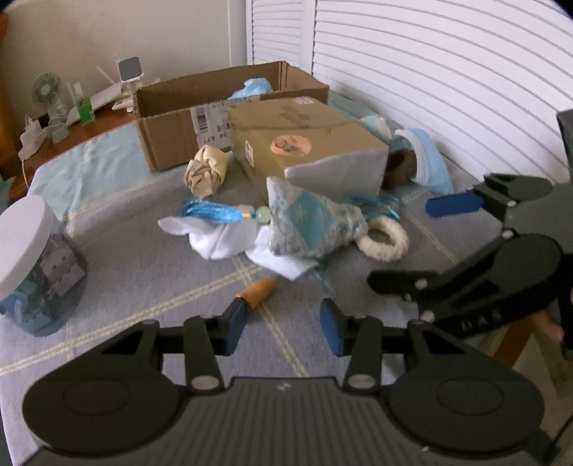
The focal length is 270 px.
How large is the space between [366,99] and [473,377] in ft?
1.559

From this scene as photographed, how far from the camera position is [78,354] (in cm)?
13.8

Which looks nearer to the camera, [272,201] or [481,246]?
[272,201]

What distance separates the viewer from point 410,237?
209 millimetres

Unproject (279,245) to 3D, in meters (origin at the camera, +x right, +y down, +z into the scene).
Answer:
(-0.003, 0.002, 0.155)

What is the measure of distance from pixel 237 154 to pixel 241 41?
82.3cm

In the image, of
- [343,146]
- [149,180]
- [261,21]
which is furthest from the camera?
[261,21]

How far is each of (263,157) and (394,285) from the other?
12.9cm

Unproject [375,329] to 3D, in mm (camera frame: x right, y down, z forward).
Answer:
(32, 31, 88)

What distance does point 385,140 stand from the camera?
0.834 ft

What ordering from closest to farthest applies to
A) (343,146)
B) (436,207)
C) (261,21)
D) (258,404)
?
(258,404), (343,146), (436,207), (261,21)

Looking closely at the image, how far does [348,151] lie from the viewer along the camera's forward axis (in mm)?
184

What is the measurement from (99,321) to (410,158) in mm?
295

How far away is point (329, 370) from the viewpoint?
143 mm

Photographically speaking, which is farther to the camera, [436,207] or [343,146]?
[436,207]

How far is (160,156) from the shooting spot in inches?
10.03

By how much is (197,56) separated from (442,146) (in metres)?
0.870

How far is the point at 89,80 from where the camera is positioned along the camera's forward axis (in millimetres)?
598

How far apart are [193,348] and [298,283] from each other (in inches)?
4.41

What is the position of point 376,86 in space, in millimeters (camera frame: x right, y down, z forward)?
(158, -263, 383)

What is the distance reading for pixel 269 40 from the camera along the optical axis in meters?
0.653

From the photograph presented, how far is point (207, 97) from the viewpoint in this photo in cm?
34.3

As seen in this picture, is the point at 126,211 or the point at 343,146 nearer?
the point at 343,146
